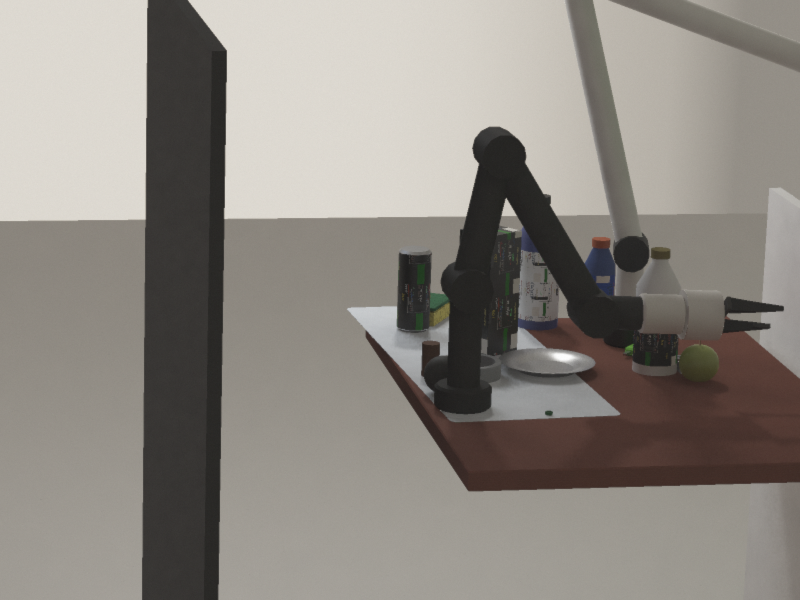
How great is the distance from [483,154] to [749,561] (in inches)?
45.52

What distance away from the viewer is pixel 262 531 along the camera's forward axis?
6.046m

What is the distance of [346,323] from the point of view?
7.761 metres

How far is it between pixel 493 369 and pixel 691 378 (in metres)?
0.305

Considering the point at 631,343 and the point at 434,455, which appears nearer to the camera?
the point at 631,343

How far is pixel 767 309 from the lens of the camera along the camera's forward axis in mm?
4252

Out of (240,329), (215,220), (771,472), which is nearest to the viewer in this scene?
(215,220)

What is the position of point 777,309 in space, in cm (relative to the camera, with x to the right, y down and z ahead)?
(55.9, 1.4, 425.6)

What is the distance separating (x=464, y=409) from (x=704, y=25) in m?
0.757

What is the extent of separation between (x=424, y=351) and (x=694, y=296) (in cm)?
42.6

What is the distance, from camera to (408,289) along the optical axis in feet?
15.157

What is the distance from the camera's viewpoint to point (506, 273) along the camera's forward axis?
4.497 metres

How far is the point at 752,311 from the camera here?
4245 millimetres

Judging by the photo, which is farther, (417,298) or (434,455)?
(434,455)

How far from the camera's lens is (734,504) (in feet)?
20.743

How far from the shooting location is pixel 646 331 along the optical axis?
4247 millimetres

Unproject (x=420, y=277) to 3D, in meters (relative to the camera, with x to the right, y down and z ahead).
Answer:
(0.033, -0.036, 4.615)
